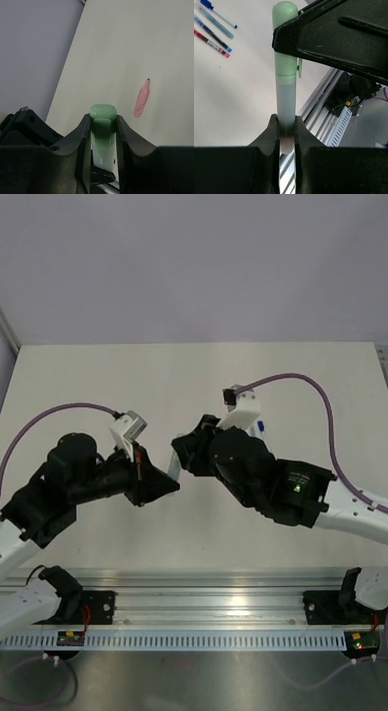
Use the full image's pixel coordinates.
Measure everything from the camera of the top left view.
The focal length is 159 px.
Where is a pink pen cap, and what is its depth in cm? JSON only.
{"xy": [141, 101], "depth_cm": 45.2}
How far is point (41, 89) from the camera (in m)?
0.697
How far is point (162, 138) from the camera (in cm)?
40.1
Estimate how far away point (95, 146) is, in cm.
15.0
